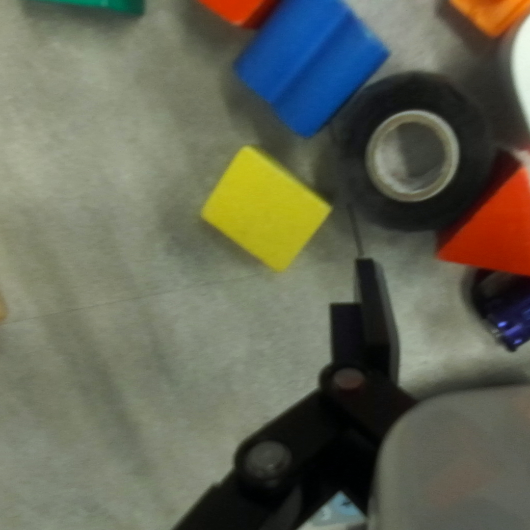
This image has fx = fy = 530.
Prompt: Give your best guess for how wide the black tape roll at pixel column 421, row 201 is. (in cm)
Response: Just about 5.2 cm.

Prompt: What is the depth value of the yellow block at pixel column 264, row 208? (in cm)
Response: 19.8 cm, roughly.

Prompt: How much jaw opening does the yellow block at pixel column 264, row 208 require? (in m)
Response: I'd say 0.039 m.

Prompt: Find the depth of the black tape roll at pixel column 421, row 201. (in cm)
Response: Approximately 19.0 cm.

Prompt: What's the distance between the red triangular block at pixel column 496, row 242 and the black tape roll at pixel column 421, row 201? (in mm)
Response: It comes to 30 mm.

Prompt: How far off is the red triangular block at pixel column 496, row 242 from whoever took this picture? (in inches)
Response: It's about 7.2 in away.

